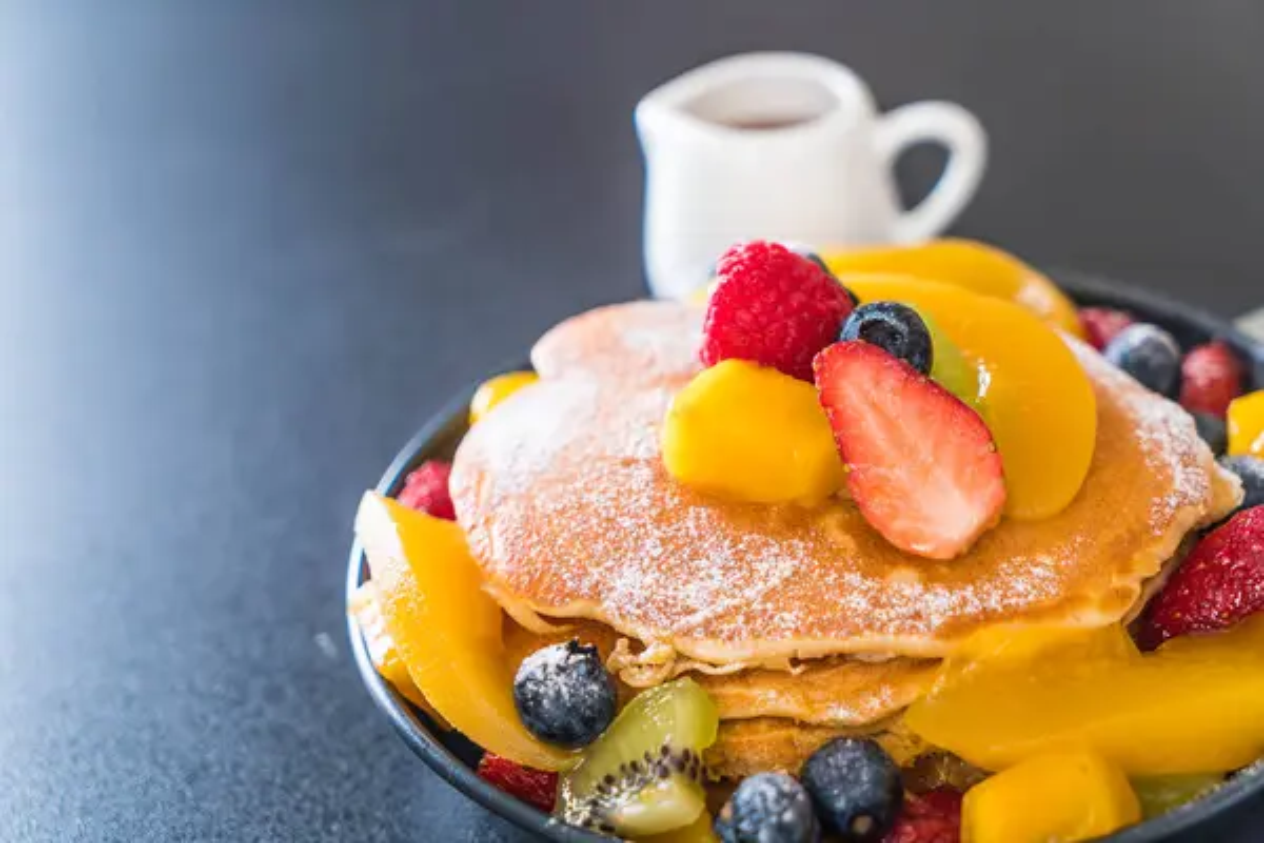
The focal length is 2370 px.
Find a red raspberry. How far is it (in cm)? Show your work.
Position in the image: (772, 308)
Endpoints: (706, 310), (850, 306)
Size in the image = sqrt((850 - 706)^2 + (310 - 306)^2) = 144 px
Real size ≈ 2.2 cm
Depth = focal length * real size / size in the image = 2370 * 2.2 / 144 = 36.2 cm
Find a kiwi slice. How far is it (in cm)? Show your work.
Position in the image: (645, 766)
Endpoints: (586, 827), (708, 696)
Size in the image = sqrt((708 - 586)^2 + (827 - 696)^2) = 179 px
Real size ≈ 2.6 cm
Depth = focal length * real size / size in the image = 2370 * 2.6 / 179 = 34.4 cm
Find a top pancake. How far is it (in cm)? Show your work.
Position in the image: (793, 561)
Endpoints: (451, 485), (1235, 504)
Size in the image = sqrt((1235 - 451)^2 + (504 - 485)^2) = 784 px
Real size ≈ 11.9 cm
Depth = focal length * real size / size in the image = 2370 * 11.9 / 784 = 36.0 cm
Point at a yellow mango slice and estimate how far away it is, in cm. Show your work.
Position in the image: (447, 626)
Endpoints: (373, 492), (527, 766)
Size in the image = sqrt((527 - 373)^2 + (766 - 492)^2) = 314 px
Real size ≈ 4.7 cm
Depth = focal length * real size / size in the image = 2370 * 4.7 / 314 = 35.5 cm
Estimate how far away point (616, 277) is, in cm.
52.9
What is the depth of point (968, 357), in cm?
37.6
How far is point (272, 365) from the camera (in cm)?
50.9
